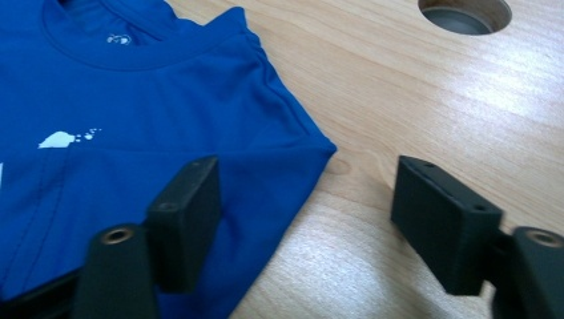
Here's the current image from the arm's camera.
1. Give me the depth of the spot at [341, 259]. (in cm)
approx. 10 centimeters
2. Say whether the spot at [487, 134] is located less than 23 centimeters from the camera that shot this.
yes
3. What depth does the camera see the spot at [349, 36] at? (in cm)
approx. 16 centimeters
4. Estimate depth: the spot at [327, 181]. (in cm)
approx. 11 centimeters
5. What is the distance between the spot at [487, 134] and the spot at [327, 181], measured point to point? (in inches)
approx. 3 inches
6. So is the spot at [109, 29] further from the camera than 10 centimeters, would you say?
yes
